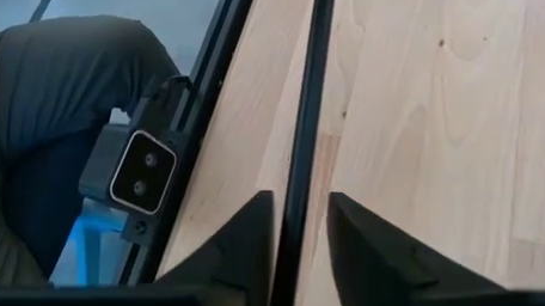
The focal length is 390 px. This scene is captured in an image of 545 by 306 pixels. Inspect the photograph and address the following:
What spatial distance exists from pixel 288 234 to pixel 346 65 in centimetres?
18.6

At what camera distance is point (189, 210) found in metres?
0.251

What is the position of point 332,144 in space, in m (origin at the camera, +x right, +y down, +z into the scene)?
(0.037, -0.006, 0.237)

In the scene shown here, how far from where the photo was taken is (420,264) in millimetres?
66

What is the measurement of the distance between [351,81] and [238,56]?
0.295 ft

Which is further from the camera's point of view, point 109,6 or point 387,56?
point 109,6

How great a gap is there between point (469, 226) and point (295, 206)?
142 millimetres

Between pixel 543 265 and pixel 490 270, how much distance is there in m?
0.023

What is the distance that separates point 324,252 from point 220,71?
0.506ft

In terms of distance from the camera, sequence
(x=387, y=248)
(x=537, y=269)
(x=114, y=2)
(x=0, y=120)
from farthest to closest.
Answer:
(x=114, y=2)
(x=0, y=120)
(x=537, y=269)
(x=387, y=248)

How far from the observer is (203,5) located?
1.471 metres

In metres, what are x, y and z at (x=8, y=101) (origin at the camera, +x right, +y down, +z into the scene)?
(-0.425, -0.084, 0.614)

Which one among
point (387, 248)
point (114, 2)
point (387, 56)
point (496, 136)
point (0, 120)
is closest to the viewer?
point (387, 248)

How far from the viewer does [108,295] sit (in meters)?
0.035

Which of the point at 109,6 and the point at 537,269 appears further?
the point at 109,6

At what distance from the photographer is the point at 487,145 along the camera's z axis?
0.209 m

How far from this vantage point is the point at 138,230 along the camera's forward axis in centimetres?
24.4

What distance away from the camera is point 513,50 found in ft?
0.737

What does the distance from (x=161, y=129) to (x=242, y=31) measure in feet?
0.336

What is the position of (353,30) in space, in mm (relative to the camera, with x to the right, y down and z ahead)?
(55, -84, 264)

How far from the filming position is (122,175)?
0.690 ft

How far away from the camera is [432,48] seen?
0.241m

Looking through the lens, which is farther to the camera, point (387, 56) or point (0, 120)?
point (0, 120)
